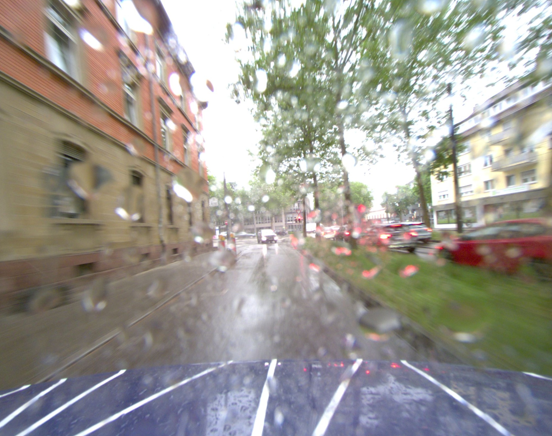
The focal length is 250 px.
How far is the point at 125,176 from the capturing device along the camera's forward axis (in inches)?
354

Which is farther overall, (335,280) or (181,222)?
(181,222)

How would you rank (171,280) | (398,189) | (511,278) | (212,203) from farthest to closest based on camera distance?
(398,189) > (212,203) > (171,280) > (511,278)

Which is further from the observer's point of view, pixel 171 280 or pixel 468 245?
pixel 171 280

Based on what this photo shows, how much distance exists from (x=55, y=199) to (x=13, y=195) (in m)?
0.77

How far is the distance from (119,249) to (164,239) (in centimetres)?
345

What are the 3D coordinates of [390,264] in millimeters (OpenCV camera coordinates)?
(3335, 1377, 7337)

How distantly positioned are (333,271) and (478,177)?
32271mm

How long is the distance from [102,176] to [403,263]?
9.91 meters

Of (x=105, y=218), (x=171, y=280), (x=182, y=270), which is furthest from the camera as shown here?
(x=182, y=270)

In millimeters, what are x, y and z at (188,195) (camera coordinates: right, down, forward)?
(-5434, -1327, 15700)

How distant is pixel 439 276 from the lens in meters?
6.06

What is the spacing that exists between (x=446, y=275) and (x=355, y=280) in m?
2.01

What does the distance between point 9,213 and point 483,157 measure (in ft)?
128

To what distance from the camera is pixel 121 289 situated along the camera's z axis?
23.9ft

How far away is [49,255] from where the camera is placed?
530 cm

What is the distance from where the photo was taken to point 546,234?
2792 mm

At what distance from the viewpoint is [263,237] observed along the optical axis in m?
29.5

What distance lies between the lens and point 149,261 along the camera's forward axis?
9.96 m

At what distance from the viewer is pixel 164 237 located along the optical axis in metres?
11.6

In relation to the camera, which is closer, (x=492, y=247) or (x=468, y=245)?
(x=492, y=247)

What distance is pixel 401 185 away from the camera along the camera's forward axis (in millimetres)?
78985

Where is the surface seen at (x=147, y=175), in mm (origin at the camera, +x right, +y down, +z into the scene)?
(-5360, -1714, 10530)
